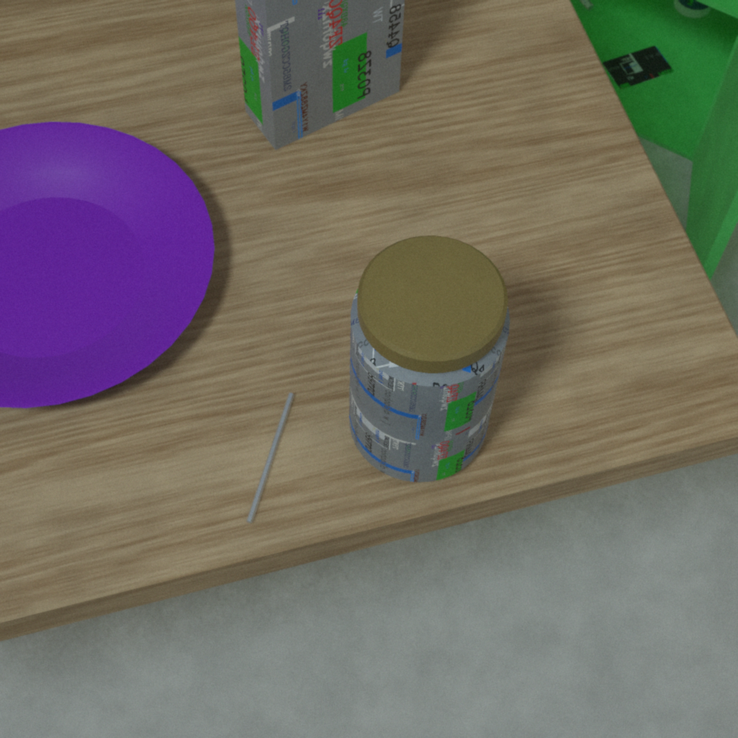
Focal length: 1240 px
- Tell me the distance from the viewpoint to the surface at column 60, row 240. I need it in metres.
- 0.749 m.
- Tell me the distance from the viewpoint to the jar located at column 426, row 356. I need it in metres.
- 0.565 m.
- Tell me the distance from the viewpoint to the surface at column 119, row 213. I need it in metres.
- 0.760 m.
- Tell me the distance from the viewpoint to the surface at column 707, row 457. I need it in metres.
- 0.714 m.
